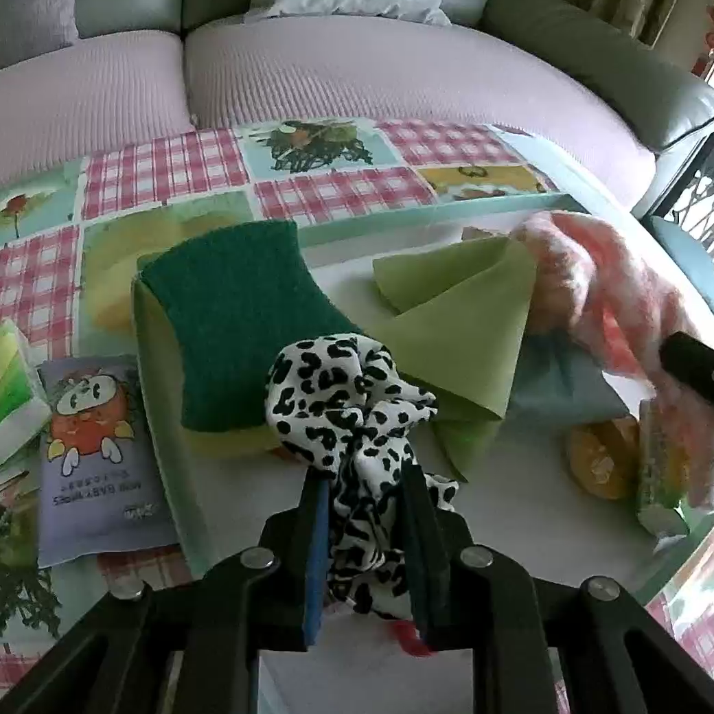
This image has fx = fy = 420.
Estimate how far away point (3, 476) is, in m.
0.139
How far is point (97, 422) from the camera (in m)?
0.148
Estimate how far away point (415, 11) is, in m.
0.567
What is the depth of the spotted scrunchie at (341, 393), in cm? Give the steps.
True span ≈ 7.5 cm
Edge pixels: (328, 583), (360, 334)
Span in the image = √((360 − 328)² + (583 − 334)²) = 251 px
Depth = focal length × true span / span in the image = 420 × 7.5 / 251 = 12.5 cm
